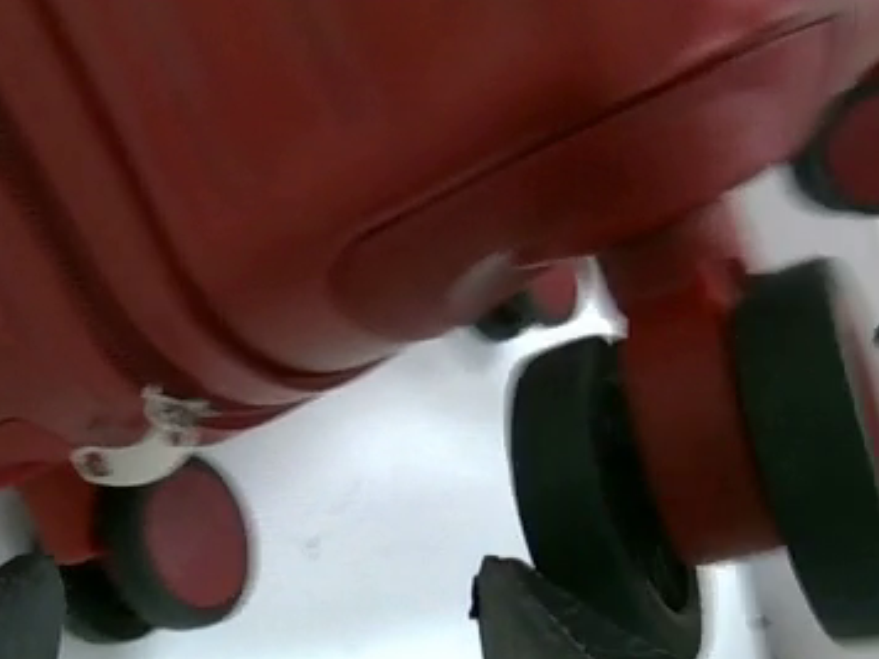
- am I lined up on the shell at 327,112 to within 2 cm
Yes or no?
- no
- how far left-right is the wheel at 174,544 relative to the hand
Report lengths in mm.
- 33 mm to the left, approximately.
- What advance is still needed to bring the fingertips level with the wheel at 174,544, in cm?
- Approx. 8.1 cm.
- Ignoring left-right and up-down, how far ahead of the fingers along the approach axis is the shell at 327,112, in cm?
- Close to 5.1 cm.
